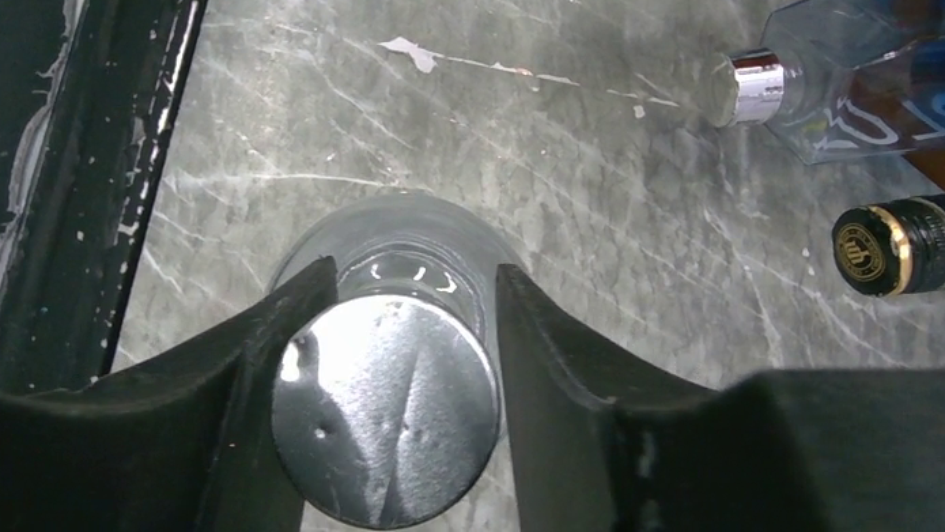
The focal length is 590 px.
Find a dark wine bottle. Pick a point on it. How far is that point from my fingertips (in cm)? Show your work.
Where the fingertips would meet: at (413, 277), depth ~ 14.9 cm
Dark wine bottle: at (915, 245), depth ~ 16.9 cm
Ahead = object depth - fingertip depth = 16.9 - 14.9 = 2.0 cm
Right of the fingertips ~ 14.5 cm
Down from the fingertips ~ -0.6 cm
Straight-line distance = sqrt(ahead**2 + right**2 + down**2) = sqrt(2.0**2 + 14.5**2 + (-0.6)**2) = 14.6 cm
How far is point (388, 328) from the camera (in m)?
0.084
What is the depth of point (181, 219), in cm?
32.2
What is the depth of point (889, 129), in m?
0.262
